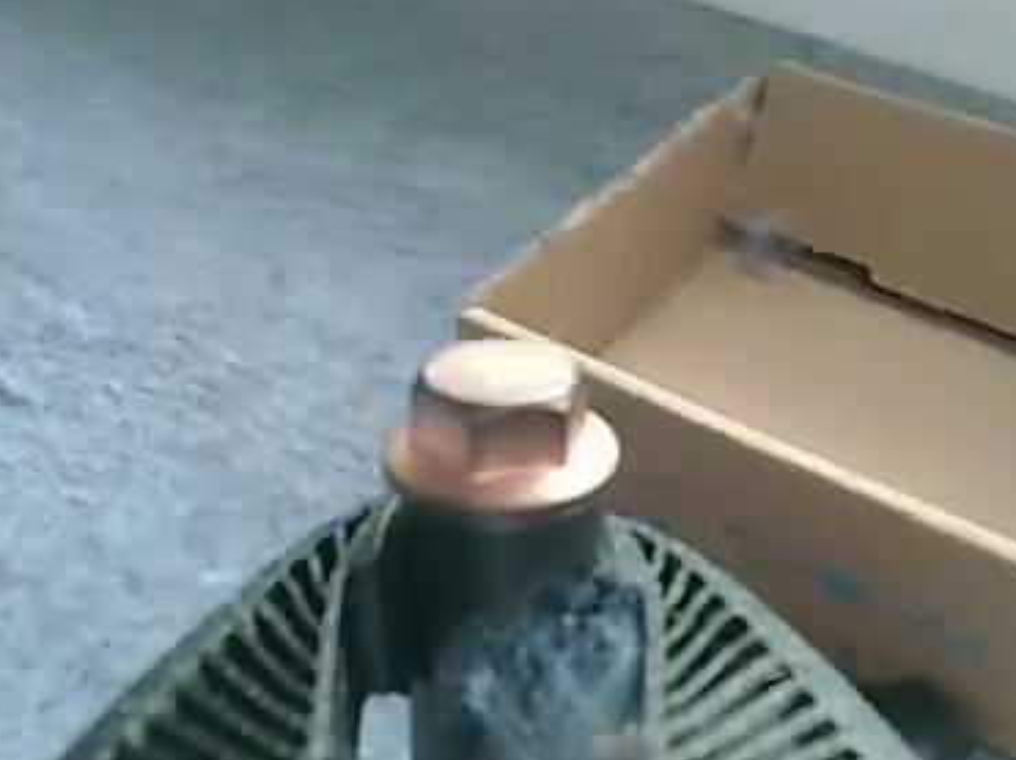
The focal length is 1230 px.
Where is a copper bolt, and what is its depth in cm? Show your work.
Pixel: (503, 440)
Edge pixels: (413, 401), (617, 458)
Apparent span = √((617 - 413)² + (458 - 401)²) = 212 px
Real span ≈ 1.9 cm
Depth = focal length · real span / apparent span = 1230 · 1.9 / 212 = 11.0 cm
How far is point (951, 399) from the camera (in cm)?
32.0
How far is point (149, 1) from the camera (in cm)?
50.0
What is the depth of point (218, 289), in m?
0.347
